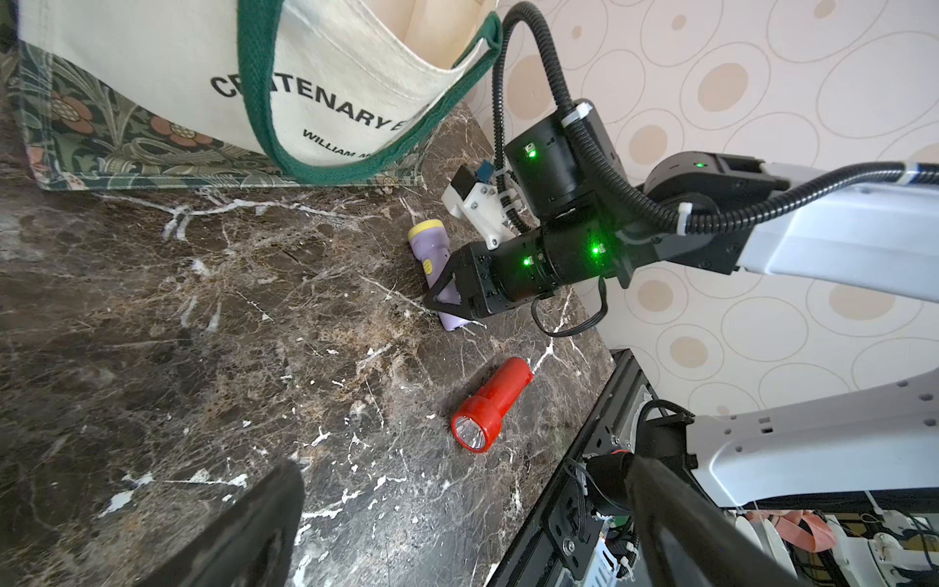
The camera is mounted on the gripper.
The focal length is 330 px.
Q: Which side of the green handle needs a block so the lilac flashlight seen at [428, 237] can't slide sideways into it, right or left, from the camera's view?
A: right
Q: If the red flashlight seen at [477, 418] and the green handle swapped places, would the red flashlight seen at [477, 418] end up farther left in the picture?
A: yes
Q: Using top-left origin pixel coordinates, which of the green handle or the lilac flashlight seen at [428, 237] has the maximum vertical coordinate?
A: the lilac flashlight
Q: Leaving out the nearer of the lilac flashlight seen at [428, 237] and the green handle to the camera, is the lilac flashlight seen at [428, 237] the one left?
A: yes
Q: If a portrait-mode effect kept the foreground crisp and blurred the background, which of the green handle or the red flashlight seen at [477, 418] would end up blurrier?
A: the red flashlight
